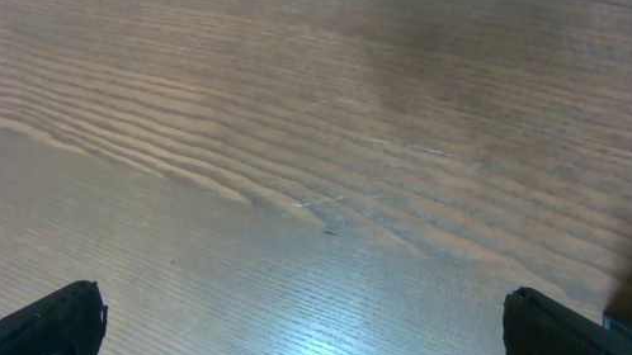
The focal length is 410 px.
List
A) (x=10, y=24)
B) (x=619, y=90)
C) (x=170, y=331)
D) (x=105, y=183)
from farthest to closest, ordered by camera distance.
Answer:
(x=10, y=24)
(x=105, y=183)
(x=170, y=331)
(x=619, y=90)

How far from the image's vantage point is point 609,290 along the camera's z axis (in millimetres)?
262

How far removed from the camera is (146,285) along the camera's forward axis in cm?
33.6

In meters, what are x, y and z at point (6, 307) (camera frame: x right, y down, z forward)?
(-0.280, 0.118, 0.367)

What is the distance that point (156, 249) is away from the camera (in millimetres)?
336

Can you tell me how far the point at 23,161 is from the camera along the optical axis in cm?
37.4

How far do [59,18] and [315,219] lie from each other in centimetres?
31.2

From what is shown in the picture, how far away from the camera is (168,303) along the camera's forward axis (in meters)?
0.330

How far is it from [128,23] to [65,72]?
0.078 meters

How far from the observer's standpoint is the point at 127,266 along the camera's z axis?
34.1cm

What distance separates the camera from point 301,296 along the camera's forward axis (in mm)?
306

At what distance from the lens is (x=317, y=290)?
0.996 ft

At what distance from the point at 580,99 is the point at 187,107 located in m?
0.290

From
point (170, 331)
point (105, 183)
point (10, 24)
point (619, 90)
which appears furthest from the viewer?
point (10, 24)

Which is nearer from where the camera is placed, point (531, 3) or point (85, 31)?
point (531, 3)

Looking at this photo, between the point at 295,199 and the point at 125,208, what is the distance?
0.150 metres

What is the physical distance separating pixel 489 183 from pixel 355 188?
3.58 inches

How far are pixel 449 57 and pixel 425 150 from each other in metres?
0.069

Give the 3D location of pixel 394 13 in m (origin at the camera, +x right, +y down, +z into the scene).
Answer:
(0.058, -0.123, 0.304)

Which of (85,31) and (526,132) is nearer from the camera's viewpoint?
(526,132)

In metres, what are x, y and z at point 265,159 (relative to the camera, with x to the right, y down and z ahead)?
(-0.039, -0.014, 0.320)

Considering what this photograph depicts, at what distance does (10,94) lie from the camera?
15.08 inches

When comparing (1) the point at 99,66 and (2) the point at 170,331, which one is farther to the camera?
(1) the point at 99,66
